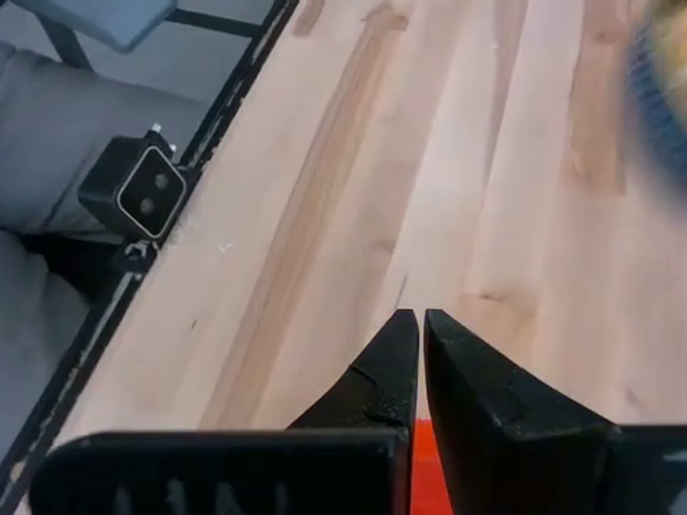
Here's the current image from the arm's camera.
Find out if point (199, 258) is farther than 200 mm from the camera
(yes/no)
Yes.
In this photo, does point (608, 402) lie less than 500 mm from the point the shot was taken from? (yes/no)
Yes.
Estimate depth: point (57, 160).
588 mm.
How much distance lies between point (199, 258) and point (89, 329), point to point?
74 mm.
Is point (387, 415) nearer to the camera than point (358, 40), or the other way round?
Point (387, 415).
